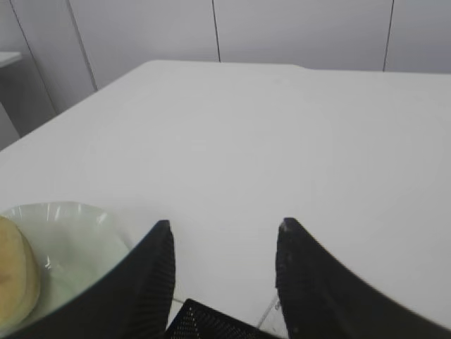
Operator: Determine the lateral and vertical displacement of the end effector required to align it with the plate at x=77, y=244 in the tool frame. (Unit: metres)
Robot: Left by 0.159 metres, then down by 0.176 metres
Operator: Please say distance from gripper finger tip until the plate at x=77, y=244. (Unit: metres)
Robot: About 0.322 metres
